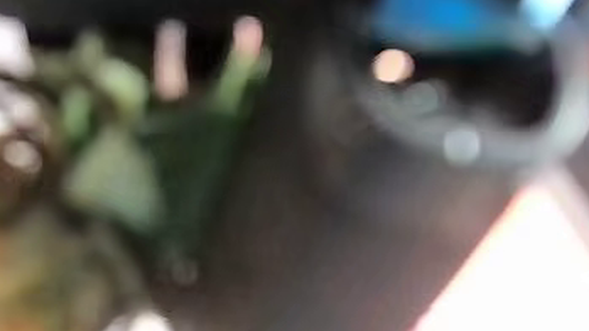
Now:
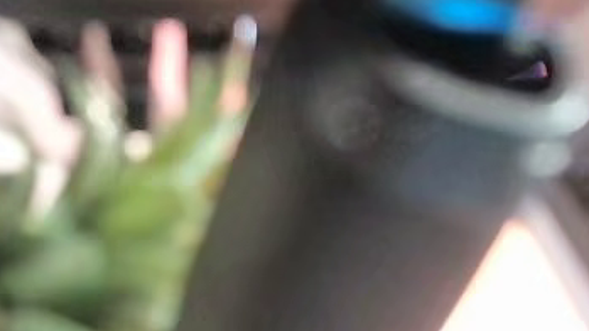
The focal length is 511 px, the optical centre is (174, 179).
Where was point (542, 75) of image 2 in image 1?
on the gripper
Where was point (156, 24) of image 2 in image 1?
on the gripper
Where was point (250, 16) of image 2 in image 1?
on the gripper
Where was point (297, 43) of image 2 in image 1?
on the gripper
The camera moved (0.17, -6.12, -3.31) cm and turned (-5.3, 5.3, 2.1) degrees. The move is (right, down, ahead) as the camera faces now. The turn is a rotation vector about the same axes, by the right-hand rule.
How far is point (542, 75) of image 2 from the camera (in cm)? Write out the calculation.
In image 1: it moves with the camera, so can't triangulate
Depth ≈ 4.9 cm
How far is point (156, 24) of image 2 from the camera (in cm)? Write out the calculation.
In image 1: it moves with the camera, so can't triangulate
Depth ≈ 6.6 cm
